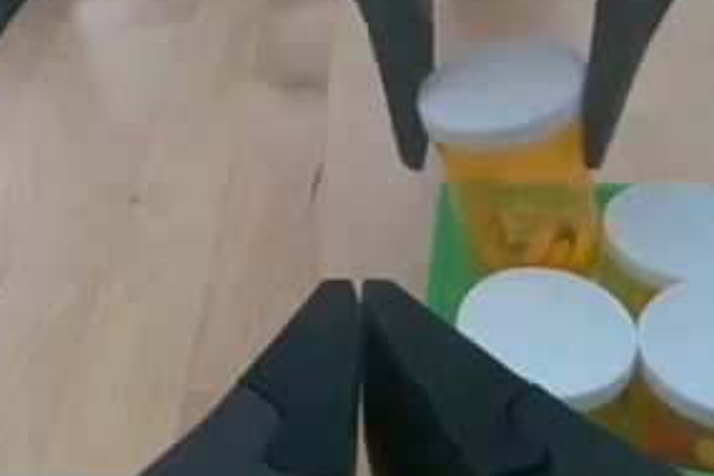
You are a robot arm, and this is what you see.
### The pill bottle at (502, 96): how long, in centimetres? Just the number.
6.4

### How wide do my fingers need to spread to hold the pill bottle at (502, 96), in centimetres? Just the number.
3.7

